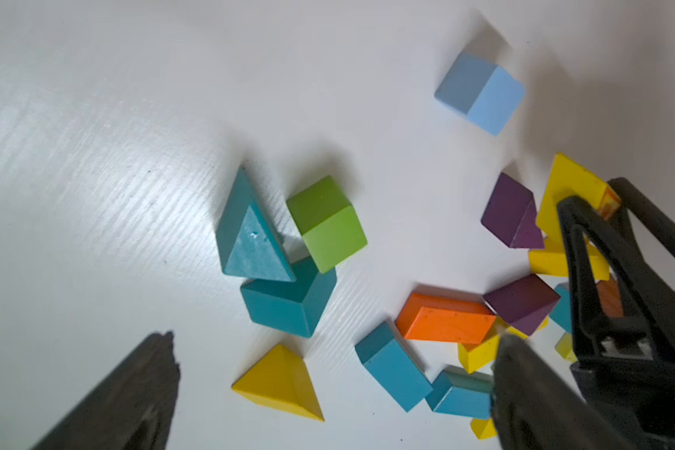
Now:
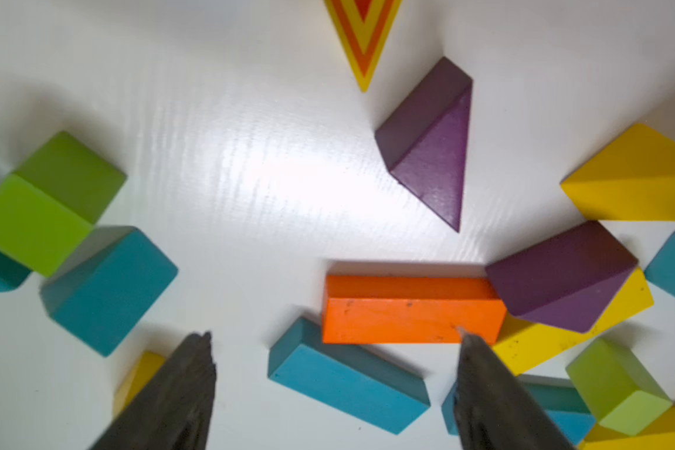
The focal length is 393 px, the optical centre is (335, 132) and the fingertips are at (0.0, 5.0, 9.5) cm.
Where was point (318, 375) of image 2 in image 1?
[389, 362]
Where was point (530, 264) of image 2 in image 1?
[505, 296]
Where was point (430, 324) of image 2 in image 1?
[458, 329]
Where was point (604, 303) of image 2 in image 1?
[539, 322]
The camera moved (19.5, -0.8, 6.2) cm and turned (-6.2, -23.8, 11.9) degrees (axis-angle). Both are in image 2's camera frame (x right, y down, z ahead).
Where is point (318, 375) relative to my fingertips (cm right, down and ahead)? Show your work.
Same point in image 1: (389, 362)
Lens distortion: small
Corrected for the turn = (389, 362) rotated by (6.2, 23.8, -11.9) degrees = (619, 308)
Parallax in x = 619 - 318 = 301 px
Pixels from centre = 619 - 335 = 284 px
Depth = (focal length × move right - pixels from centre × move ahead) / parallax = (393 × 19.5 - 284 × 6.2) / 301 = (7663.5 - 1760.8) / 301 = 5902.7 / 301 = 19.6 cm
Right of the camera ≈ -0.8 cm
Down from the camera ≈ 11.3 cm
Offset = (right, down, depth) - fingertips = (-0.8, 11.3, 19.6) - (0.0, 5.0, 9.5) = (-0.8, 6.3, 10.1) cm
Between the fingers? no
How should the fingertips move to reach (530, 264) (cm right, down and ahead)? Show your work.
Same point in image 1: (505, 296)
Lens distortion: small
Corrected for the turn = (505, 296) rotated by (6.2, 23.8, -11.9) degrees = (785, 227)
Parallax in x = 785 - 530 = 255 px
Pixels from centre = 785 - 335 = 450 px
Depth = (focal length × move right - pixels from centre × move ahead) / parallax = (393 × 19.5 - 450 × 6.2) / 255 = (7663.5 - 2790) / 255 = 4873.5 / 255 = 19.1 cm
Right of the camera ≈ 9.5 cm
Down from the camera ≈ 6.0 cm
Offset = (right, down, depth) - fingertips = (9.5, 6.0, 19.1) - (0.0, 5.0, 9.5) = (9.5, 1.0, 9.6) cm
Between the fingers? no
